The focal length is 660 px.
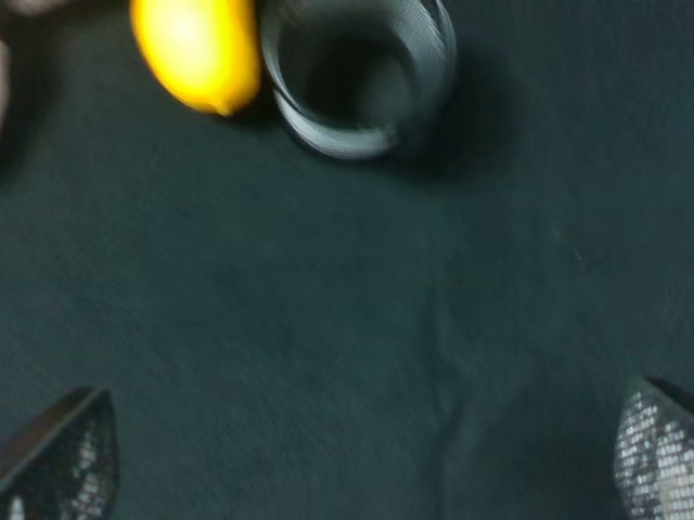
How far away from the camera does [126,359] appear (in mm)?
390

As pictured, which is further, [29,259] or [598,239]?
[598,239]

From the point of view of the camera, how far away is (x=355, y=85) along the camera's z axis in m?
0.40

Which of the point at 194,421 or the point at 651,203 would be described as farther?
the point at 651,203

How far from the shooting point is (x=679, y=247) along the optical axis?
42.5 cm

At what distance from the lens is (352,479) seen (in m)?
0.40

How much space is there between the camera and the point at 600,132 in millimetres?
424

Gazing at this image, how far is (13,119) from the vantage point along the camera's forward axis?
0.39 m

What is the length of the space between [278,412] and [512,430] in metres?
0.14

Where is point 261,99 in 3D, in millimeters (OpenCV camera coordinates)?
(-53, -99, 405)

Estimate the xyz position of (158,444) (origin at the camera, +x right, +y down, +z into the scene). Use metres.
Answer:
(-0.111, 0.107, 0.389)

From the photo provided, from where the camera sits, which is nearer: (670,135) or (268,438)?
(268,438)

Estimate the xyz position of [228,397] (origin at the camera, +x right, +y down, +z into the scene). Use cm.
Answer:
(-7.2, 8.1, 39.4)

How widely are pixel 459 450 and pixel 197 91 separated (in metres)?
0.26

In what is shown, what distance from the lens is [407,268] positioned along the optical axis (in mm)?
408

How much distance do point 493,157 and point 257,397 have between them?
0.21m

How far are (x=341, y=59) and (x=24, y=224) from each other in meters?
0.21

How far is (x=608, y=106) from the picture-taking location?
1.396 feet

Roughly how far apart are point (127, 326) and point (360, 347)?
5.45 inches

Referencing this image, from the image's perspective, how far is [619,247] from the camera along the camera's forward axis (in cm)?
42.2

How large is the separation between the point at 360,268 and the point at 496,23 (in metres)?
0.18
